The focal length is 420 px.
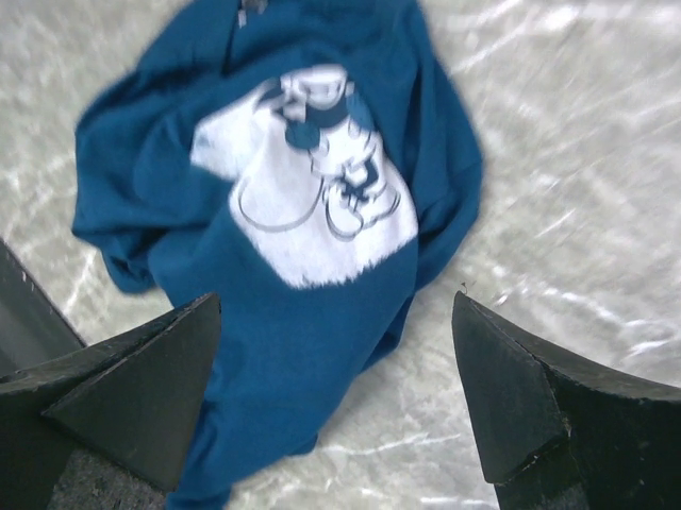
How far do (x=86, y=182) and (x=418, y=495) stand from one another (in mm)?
321

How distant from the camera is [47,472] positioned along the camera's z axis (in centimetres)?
6.7

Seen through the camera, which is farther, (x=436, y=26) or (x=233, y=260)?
(x=436, y=26)

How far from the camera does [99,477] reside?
79 millimetres

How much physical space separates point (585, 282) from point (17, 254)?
46.6 cm

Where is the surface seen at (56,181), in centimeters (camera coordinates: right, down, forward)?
(-25.4, -6.2, 36.1)

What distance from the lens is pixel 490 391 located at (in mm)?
108

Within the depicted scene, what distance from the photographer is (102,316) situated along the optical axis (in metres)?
0.356

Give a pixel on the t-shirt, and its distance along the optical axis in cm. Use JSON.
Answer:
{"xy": [309, 191], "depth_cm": 23.1}

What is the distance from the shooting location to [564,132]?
0.877 feet

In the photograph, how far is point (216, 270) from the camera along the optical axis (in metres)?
0.249

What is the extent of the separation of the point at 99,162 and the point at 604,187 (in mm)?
339

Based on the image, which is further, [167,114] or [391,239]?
[167,114]

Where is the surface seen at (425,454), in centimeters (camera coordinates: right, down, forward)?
(5.5, 14.4, 29.8)

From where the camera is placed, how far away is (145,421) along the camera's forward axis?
9.6 cm

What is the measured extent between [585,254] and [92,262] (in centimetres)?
38.4

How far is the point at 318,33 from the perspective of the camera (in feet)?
0.930

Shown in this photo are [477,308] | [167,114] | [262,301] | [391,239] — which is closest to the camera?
[477,308]
